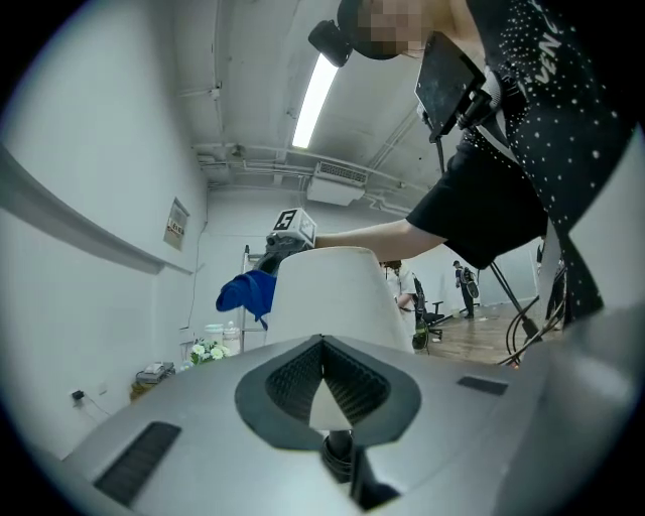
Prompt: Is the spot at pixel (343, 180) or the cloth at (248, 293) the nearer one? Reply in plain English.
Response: Looking at the spot at pixel (343, 180) and the cloth at (248, 293), what sits nearer the lens is the cloth at (248, 293).

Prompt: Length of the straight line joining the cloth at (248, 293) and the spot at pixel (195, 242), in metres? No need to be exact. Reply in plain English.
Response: Straight-line distance, the cloth at (248, 293) to the spot at pixel (195, 242): 2.55 metres.

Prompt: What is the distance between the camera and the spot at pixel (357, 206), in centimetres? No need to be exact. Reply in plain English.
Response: The spot at pixel (357, 206) lies at roughly 330 centimetres from the camera.

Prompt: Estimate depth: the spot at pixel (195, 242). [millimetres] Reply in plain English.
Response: Seen from the camera, the spot at pixel (195, 242) lies at a depth of 1942 millimetres.

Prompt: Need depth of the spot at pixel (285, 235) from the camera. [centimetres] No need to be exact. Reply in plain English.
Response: Looking through the camera, the spot at pixel (285, 235) is about 31 centimetres away.

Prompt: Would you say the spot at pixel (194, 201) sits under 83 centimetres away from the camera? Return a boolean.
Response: false

